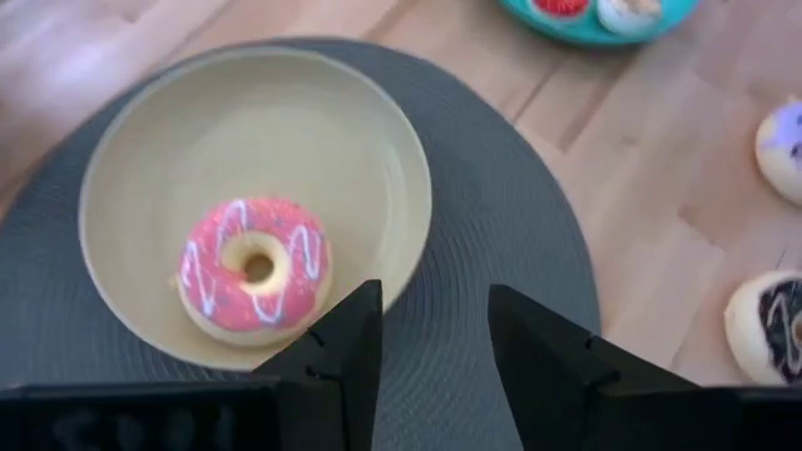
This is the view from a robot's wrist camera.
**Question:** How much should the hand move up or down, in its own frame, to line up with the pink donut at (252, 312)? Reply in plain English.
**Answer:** The gripper's vertical error to the pink donut at (252, 312), expressed in its own frame, is 5.7 centimetres down.

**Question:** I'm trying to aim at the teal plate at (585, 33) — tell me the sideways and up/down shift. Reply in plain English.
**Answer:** 13.1 centimetres right and 9.3 centimetres up, then it's aligned.

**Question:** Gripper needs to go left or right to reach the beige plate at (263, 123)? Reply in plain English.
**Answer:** Left, no doubt.

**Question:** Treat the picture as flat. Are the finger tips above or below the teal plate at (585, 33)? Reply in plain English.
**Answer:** The finger tips appear below the teal plate at (585, 33) in the picture.

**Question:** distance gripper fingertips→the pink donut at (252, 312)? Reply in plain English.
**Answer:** 13.6 centimetres, roughly.

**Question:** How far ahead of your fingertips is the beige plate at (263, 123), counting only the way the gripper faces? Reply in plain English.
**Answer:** Looks like 18.1 centimetres.

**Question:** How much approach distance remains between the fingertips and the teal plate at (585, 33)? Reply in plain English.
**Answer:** Still 25.3 centimetres.

